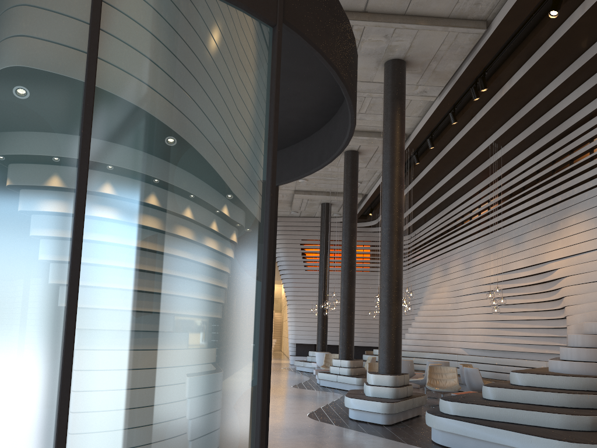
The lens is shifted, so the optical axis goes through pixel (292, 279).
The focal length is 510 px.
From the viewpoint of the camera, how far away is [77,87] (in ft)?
4.71

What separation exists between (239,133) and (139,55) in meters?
0.38

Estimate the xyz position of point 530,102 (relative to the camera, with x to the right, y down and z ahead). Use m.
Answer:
(4.41, -3.29, 9.54)

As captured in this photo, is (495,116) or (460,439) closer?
(460,439)

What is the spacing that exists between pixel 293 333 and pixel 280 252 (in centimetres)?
345

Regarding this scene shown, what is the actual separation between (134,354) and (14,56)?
2.85 feet

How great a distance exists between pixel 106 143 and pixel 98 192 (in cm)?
15

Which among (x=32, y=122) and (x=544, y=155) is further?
(x=544, y=155)

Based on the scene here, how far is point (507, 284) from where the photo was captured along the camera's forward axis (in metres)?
11.8

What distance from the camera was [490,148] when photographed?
11.5 metres

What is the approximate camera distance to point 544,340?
1116 cm

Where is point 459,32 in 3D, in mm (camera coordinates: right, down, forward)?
(2567, -3808, 7921)

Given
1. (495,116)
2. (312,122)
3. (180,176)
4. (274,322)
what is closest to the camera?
(180,176)

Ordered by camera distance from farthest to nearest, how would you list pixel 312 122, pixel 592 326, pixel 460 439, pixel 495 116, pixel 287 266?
pixel 287 266 > pixel 495 116 > pixel 592 326 > pixel 460 439 > pixel 312 122

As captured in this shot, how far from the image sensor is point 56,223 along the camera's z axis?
4.54 feet

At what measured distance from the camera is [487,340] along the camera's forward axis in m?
12.8

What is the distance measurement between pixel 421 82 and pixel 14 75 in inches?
364

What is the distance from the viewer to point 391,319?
27.2 ft

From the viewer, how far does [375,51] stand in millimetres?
8543

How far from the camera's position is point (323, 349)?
58.8 feet

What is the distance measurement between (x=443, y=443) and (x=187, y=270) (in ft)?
18.2

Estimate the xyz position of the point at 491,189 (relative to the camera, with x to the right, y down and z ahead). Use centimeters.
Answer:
(499, -225, 1292)

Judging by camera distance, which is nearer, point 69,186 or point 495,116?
point 69,186
